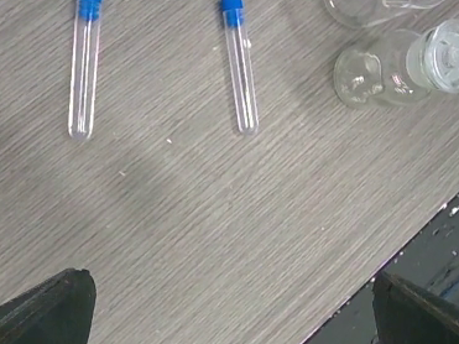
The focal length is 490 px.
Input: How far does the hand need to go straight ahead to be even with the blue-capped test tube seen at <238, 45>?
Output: ~19.8 centimeters
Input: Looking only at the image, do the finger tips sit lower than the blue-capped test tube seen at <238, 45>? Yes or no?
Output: yes
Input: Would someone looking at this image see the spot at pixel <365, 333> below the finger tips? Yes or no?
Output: yes
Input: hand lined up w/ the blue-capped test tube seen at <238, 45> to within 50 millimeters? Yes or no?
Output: yes
